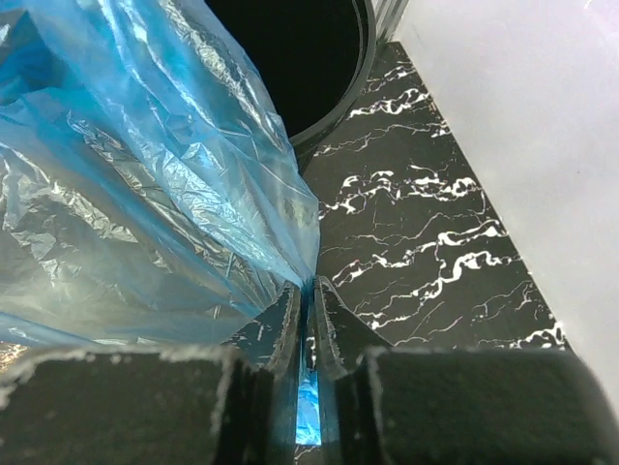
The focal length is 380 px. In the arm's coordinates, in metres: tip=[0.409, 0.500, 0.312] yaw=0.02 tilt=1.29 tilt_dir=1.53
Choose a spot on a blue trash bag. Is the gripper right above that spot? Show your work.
Blue trash bag: at (160, 208)
Spot straight below the gripper: (255, 359)
Gap right in the image ≈ -0.073 m
Gap up in the image ≈ 0.055 m
Image right, in the arm's axes = (cos(yaw), sin(yaw)) = (cos(0.02), sin(0.02)) = (1.000, 0.020)
Image up, in the arm's axes = (-sin(yaw), cos(yaw)) = (-0.020, 1.000)
Move = gap right × image right + gap up × image up = -0.073 × (1.000, 0.020) + 0.055 × (-0.020, 1.000) = (-0.074, 0.054) m
New position = tip + move = (0.409, 0.500) + (-0.074, 0.054) = (0.335, 0.554) m
Length of the move = √((-0.074)² + 0.054²) = 0.092 m
Lined up (within 0.02 m)? 0.092 ≥ 0.02, so no
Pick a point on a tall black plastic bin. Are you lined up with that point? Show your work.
Tall black plastic bin: at (310, 48)
Spot straight below the gripper: (255, 359)
Gap right in the image ≈ 0.018 m
Gap up in the image ≈ 0.226 m
Image right, in the arm's axes = (cos(yaw), sin(yaw)) = (cos(0.02), sin(0.02)) = (1.000, 0.020)
Image up, in the arm's axes = (-sin(yaw), cos(yaw)) = (-0.020, 1.000)
Move = gap right × image right + gap up × image up = 0.018 × (1.000, 0.020) + 0.226 × (-0.020, 1.000) = (0.013, 0.226) m
New position = tip + move = (0.409, 0.500) + (0.013, 0.226) = (0.422, 0.726) m
Length of the move = √(0.013² + 0.226²) = 0.226 m
Lined up (within 0.02 m)? 0.226 ≥ 0.02, so no
